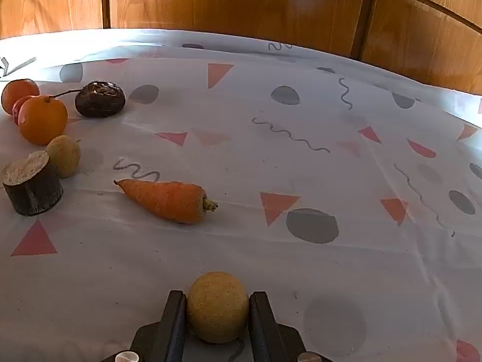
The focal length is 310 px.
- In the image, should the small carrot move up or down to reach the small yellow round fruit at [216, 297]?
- down
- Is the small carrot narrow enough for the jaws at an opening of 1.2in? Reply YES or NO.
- YES
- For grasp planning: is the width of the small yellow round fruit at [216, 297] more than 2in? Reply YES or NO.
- NO
